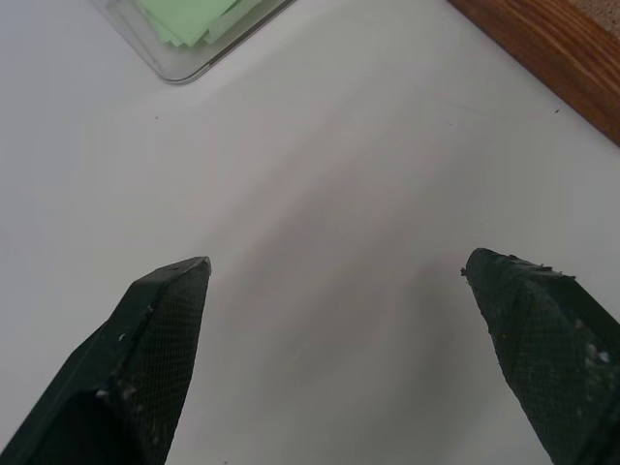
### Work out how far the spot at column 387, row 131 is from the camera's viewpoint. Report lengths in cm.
Somewhere near 14.6 cm.

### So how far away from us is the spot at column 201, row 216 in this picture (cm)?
Roughly 15.1 cm.

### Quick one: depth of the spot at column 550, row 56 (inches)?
The depth is 5.5 in.

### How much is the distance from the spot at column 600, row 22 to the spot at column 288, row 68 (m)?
I get 0.117 m.

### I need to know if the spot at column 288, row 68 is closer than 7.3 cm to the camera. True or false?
false

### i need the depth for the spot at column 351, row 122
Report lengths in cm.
About 15.0 cm.

